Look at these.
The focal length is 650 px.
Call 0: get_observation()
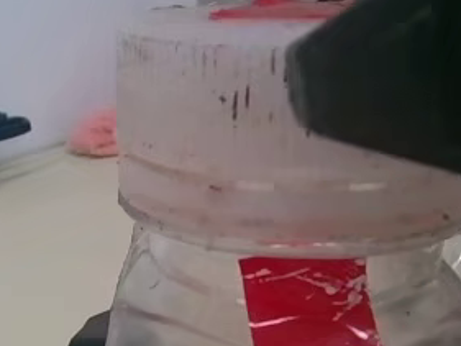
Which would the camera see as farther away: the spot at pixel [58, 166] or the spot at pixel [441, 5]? The spot at pixel [58, 166].
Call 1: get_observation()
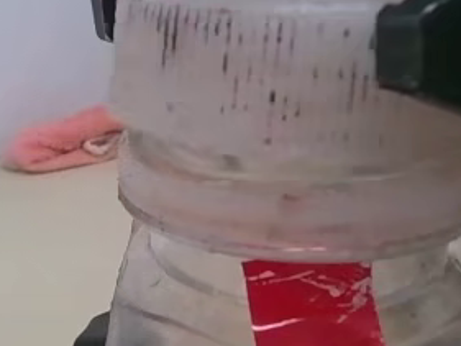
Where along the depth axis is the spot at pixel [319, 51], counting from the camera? 5.6 cm.
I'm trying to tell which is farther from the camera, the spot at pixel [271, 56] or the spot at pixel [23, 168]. The spot at pixel [23, 168].
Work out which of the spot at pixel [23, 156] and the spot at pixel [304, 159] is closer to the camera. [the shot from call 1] The spot at pixel [304, 159].
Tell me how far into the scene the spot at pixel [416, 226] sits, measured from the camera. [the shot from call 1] 6.1 cm.
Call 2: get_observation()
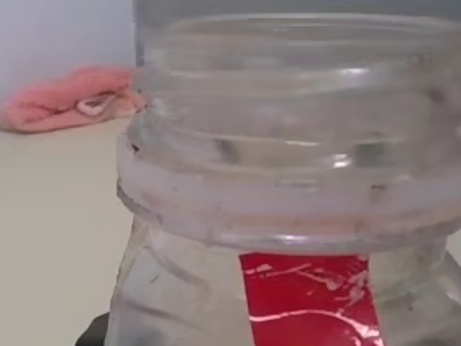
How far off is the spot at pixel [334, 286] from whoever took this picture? 6.5 cm.
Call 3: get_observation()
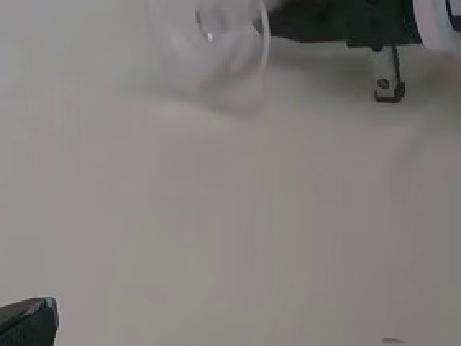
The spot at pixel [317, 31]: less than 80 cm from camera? Yep.
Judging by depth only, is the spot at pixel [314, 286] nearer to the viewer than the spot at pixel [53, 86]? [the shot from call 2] Yep.
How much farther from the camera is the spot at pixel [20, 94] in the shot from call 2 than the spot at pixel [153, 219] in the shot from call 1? 63.2 cm.
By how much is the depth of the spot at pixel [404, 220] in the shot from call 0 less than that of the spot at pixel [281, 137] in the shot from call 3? 23.3 cm.
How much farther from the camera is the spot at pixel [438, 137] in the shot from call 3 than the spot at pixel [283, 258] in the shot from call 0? 23.3 cm.
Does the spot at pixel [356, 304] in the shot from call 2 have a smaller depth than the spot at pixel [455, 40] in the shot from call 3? Yep.
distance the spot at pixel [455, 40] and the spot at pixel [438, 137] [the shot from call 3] 4.2 cm.
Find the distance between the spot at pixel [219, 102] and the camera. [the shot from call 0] 6.1 cm.
